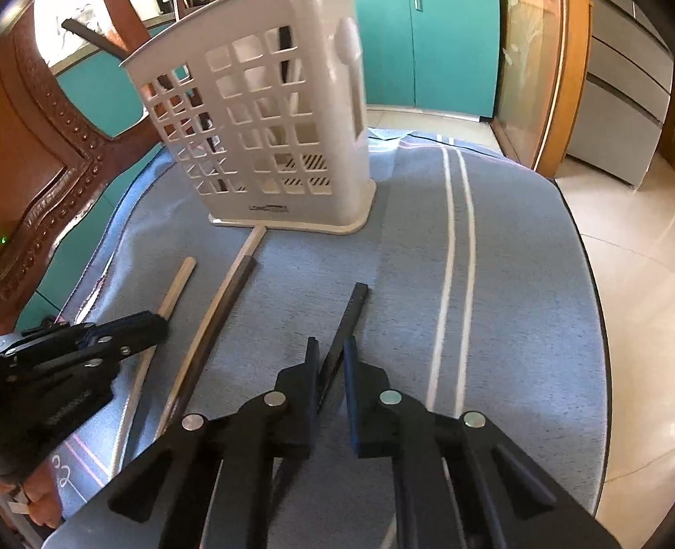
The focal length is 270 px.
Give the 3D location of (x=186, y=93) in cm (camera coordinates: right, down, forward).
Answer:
(-8.4, -10.2, 11.0)

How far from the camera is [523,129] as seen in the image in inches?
28.16

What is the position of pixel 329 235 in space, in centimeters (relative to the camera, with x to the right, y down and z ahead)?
(-0.5, -2.5, 17.3)

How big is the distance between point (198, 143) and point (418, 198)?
0.495ft

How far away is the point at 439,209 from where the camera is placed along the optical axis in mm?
168

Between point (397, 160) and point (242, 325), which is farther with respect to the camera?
point (397, 160)

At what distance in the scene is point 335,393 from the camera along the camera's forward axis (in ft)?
0.381

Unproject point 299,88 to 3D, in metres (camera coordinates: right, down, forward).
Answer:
(-0.017, -0.084, 0.101)

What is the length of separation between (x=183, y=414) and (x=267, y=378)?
0.057 metres

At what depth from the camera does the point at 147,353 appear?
0.138m

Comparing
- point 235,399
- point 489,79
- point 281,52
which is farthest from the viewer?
point 489,79

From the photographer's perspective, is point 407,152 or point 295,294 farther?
point 407,152

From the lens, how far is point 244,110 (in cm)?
11.6

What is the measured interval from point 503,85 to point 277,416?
141.3cm

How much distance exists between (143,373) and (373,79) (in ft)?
4.692

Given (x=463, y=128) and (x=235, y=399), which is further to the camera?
(x=463, y=128)

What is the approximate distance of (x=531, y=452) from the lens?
7.6 cm

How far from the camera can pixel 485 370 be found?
0.106m

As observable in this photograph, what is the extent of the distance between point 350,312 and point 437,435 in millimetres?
79

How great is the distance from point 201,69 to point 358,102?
0.294 ft

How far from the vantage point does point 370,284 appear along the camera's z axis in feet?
0.476

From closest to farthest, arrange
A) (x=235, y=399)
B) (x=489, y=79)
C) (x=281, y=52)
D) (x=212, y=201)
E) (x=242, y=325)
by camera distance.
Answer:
(x=281, y=52) < (x=235, y=399) < (x=242, y=325) < (x=212, y=201) < (x=489, y=79)

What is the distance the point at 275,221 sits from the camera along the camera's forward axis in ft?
0.607
